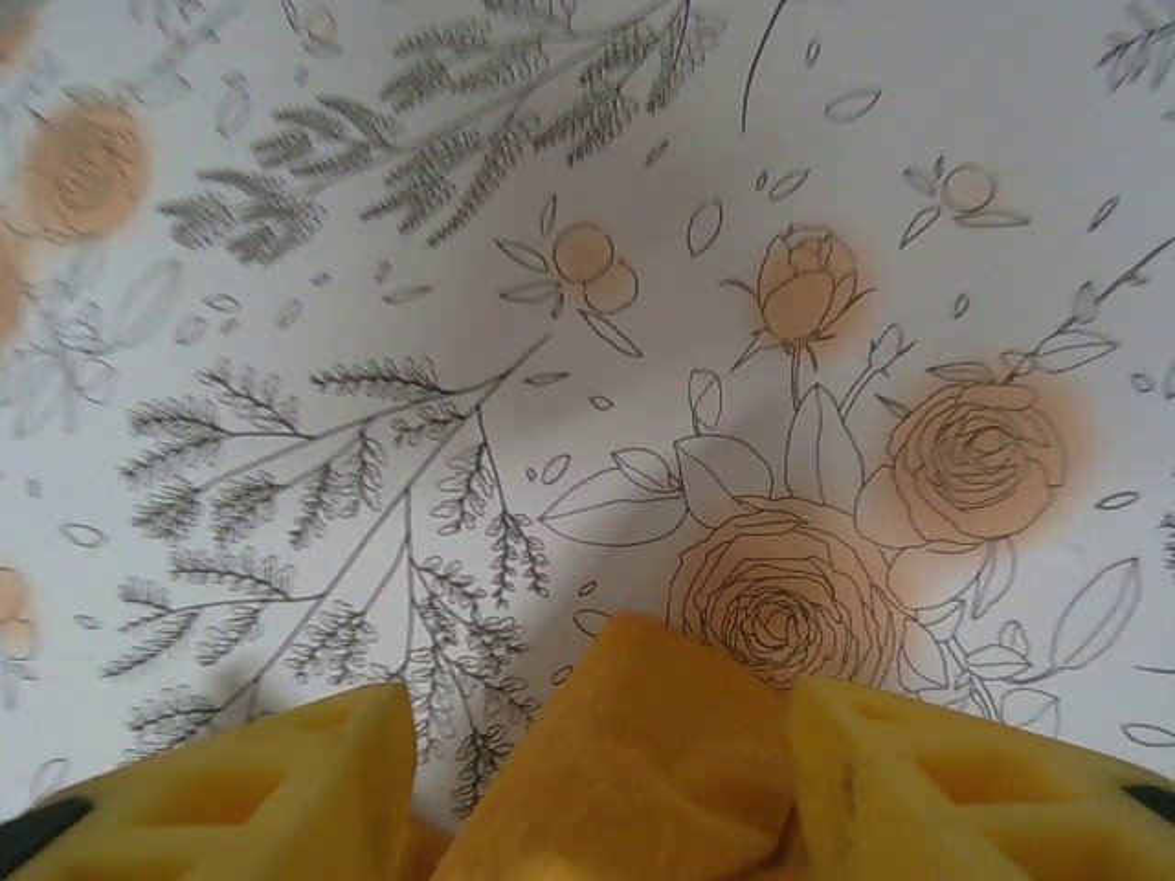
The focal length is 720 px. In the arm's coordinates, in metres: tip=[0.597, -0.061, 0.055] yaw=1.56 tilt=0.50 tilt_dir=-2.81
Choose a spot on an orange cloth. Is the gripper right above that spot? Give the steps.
Orange cloth: pixel (650, 775)
Going straight down, the gripper lands at: (615, 684)
Offset right in the picture: about 0.006 m
Offset up in the picture: about -0.010 m
Picture right, in the arm's axes = (cos(yaw), sin(yaw)) = (cos(1.56), sin(1.56)) = (0.011, 1.000)
Picture up, in the arm's axes = (-sin(yaw), cos(yaw)) = (-1.000, 0.011)
Move = offset right * picture right + offset up * picture up = 0.006 * (0.011, 1.000) + (-0.010) * (-1.000, 0.011) = (0.010, 0.006) m
New position = tip + move = (0.597, -0.061) + (0.010, 0.006) = (0.607, -0.055) m
Length of the move = sqrt(0.010^2 + 0.006^2) = 0.012 m
Lined up (within 0.02 m)? 0.012 < 0.02, so yes
